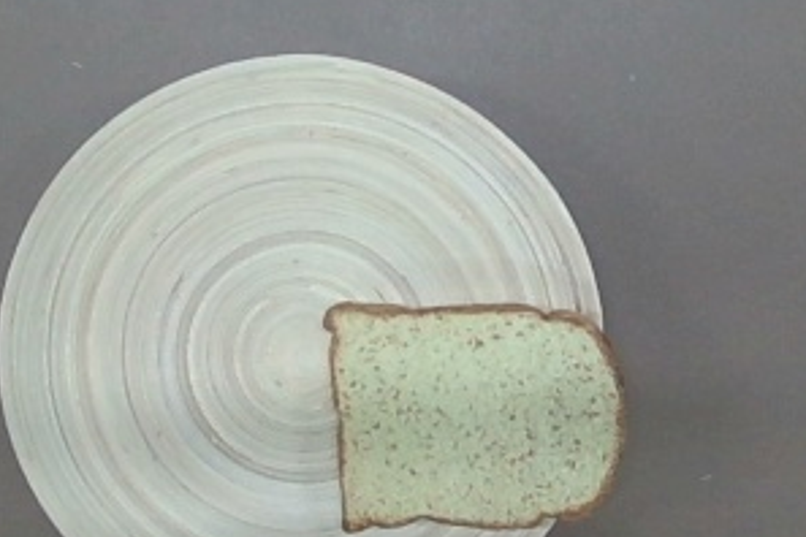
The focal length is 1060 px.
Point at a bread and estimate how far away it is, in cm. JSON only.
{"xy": [481, 413], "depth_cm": 51.4}
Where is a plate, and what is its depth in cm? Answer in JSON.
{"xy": [264, 191], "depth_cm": 52.7}
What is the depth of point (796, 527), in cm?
56.5
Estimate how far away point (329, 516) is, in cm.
55.4
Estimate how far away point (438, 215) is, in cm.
52.5
